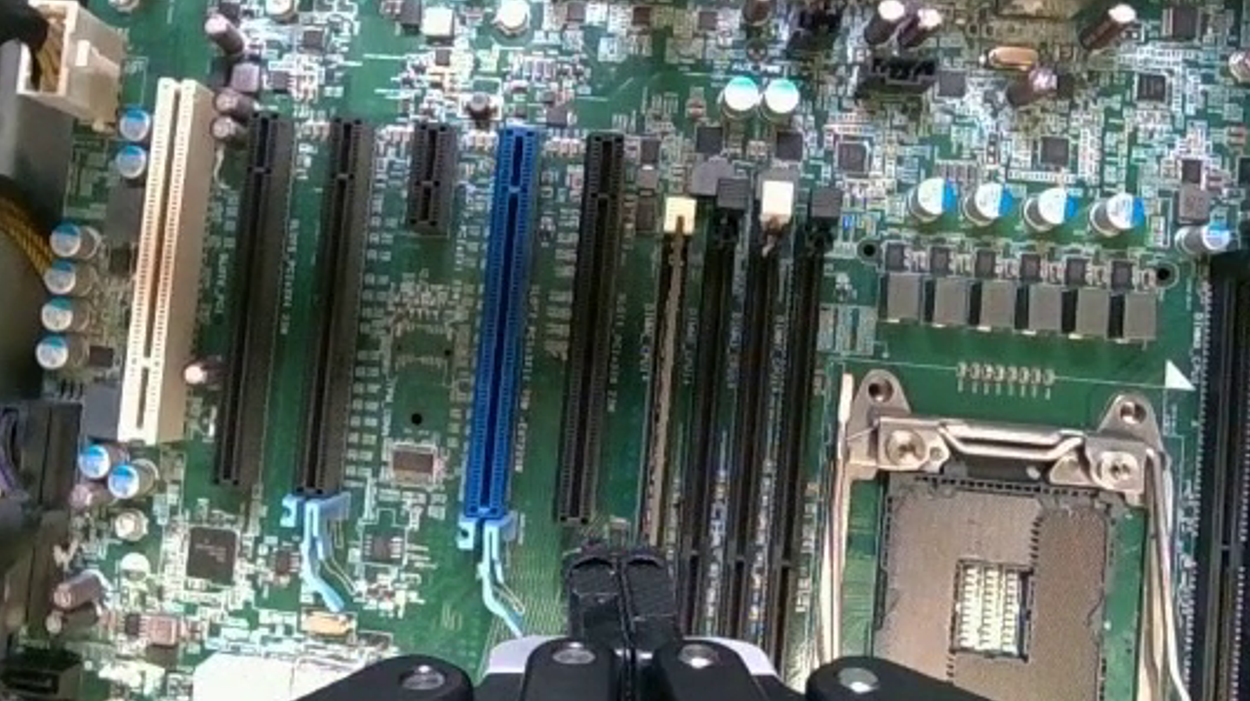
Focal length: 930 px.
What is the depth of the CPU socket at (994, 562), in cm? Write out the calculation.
Physical size ≈ 7.5 cm
Edge pixels: (822, 547), (1169, 579)
Apparent size = sqrt((1169 - 822)^2 + (579 - 547)^2) = 348 px
Depth = focal length * physical size / apparent size = 930 * 7.5 / 348 = 20.0 cm
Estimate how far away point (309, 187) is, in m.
0.23
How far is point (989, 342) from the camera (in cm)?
21.2
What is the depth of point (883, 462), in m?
0.21
